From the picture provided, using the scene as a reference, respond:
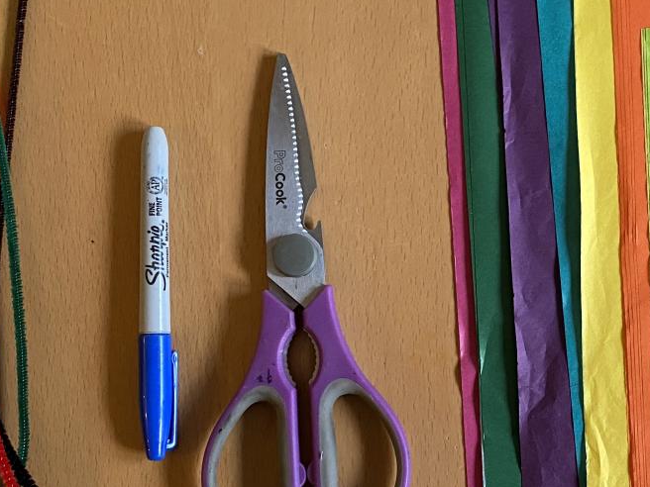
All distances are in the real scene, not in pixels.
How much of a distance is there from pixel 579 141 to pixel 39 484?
1.10 feet

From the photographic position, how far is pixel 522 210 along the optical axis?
55cm

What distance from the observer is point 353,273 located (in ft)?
1.85

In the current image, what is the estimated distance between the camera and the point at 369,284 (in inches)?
22.2

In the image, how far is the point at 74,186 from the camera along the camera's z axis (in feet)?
1.94

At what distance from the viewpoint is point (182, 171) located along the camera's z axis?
22.9 inches

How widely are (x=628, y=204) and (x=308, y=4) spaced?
0.20 metres

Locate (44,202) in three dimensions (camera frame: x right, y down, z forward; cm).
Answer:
(-15, -2, 59)

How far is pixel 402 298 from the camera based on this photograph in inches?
22.1

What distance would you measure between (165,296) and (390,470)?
0.15 meters

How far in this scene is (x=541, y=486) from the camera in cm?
54

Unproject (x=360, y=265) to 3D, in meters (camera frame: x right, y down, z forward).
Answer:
(0.02, 0.01, 0.56)

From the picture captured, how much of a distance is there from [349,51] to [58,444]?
0.26 m

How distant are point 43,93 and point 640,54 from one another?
0.32 metres

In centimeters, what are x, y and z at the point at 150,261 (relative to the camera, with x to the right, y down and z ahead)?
(-9, 1, 56)

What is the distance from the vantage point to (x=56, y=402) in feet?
1.92

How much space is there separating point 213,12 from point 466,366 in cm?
23

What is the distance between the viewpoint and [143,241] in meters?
0.56
